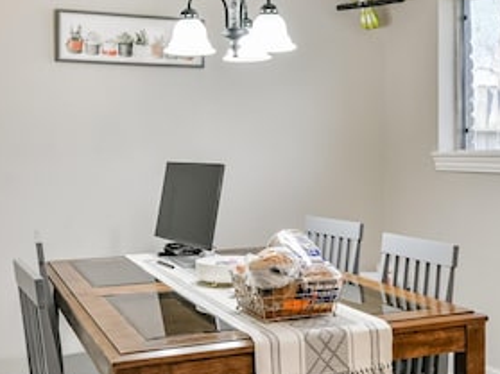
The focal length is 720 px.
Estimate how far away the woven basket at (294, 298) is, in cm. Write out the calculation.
Edge pixels: (234, 295), (337, 298)
Physical size ≈ 28.2 cm
Size in the image = √((337 - 234)² + (298 - 295)²) = 103 px
Depth = focal length × physical size / size in the image = 720 × 28.2 / 103 = 197.1 cm
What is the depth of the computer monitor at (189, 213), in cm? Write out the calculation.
Edge pixels: (197, 162), (182, 253)
Physical size ≈ 38.0 cm
Size in the image = √((197 - 182)² + (253 - 162)²) = 92 px
Depth = focal length × physical size / size in the image = 720 × 38.0 / 92 = 297.4 cm
